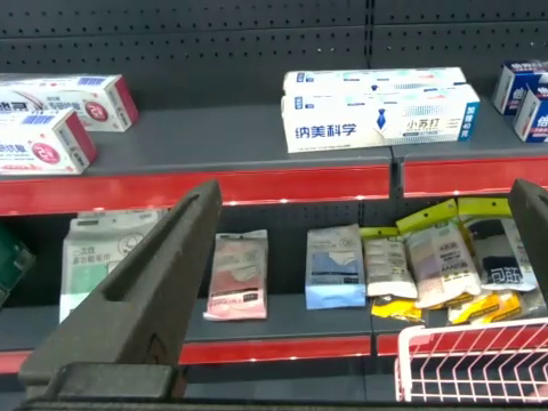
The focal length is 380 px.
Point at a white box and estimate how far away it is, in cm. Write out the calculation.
Pixel: (24, 143)
Endpoints: (33, 112), (33, 174)
Span in pixels = 174 - 112 = 62 px
Real span ≈ 6.9 cm
Distance from the camera = focal length × real span / span in pixels = 380 × 6.9 / 62 = 42.3 cm
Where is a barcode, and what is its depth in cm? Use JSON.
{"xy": [32, 119], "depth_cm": 39.0}
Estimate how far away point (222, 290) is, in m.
0.75
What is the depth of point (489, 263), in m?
0.70
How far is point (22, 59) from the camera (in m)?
0.63
